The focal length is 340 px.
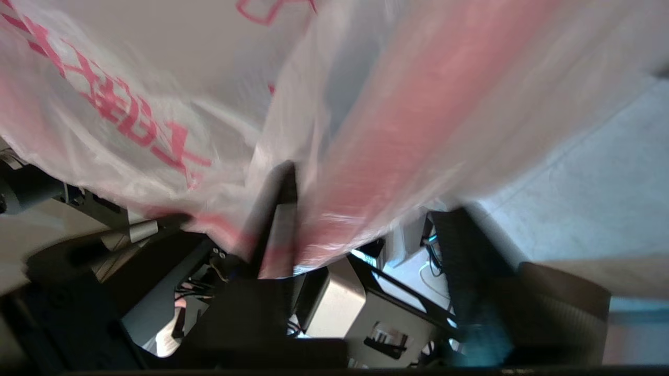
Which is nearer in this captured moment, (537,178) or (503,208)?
(537,178)

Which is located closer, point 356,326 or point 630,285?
point 356,326

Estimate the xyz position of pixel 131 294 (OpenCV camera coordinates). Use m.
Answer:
(-0.223, 0.116, 0.364)

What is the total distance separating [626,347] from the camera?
95.8 centimetres

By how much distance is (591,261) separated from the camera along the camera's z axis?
0.913 meters

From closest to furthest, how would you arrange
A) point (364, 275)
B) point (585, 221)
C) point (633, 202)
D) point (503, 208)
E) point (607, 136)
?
point (364, 275)
point (607, 136)
point (633, 202)
point (585, 221)
point (503, 208)

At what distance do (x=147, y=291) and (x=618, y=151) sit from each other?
749mm

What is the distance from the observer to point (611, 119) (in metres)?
0.530

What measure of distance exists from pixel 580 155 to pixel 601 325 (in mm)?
688

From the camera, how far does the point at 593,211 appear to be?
28.95 inches

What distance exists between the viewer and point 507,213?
911 mm

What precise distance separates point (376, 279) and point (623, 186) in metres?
0.540

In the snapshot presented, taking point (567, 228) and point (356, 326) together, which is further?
point (567, 228)

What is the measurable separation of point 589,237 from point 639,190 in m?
0.238

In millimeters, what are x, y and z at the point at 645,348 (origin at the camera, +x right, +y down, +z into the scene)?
(841, 435, 907)

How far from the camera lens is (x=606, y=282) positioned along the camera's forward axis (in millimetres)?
975

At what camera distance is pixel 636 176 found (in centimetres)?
60.3

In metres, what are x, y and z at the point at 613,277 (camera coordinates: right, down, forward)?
(0.777, 0.249, 0.933)

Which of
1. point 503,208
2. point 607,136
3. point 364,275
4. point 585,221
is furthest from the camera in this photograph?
point 503,208

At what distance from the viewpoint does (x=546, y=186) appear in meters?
0.739

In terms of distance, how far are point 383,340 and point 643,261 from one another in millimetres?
766

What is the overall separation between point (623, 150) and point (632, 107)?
102mm

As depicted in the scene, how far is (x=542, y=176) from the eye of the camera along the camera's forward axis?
28.47 inches
